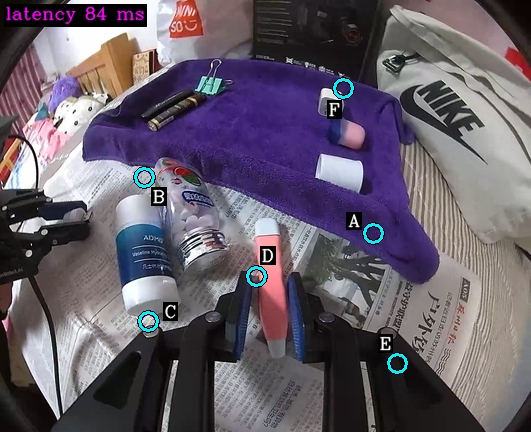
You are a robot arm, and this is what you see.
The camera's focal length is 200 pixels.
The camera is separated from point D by 0.13 m.
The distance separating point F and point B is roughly 0.25 m.
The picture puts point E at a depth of 0.05 m.
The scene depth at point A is 0.12 m.
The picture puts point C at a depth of 0.11 m.
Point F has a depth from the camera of 0.21 m.
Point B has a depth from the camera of 0.17 m.
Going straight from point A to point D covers 0.08 m.
